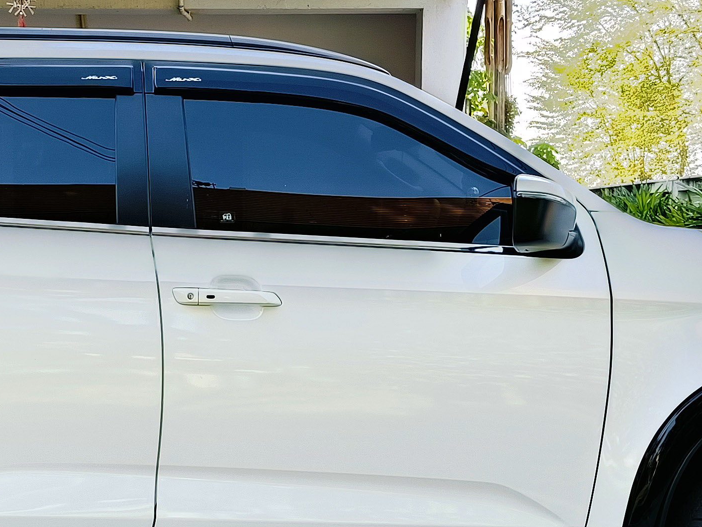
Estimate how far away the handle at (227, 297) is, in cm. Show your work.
Edges: (173, 295), (280, 297)
Actual size: about 25.5 cm
Apparent size = sqrt((280 - 173)^2 + (297 - 295)^2) = 107 px
Focal length: about 1530 px
Distance = focal length * actual size / apparent size = 1530 * 25.5 / 107 = 364.6 cm
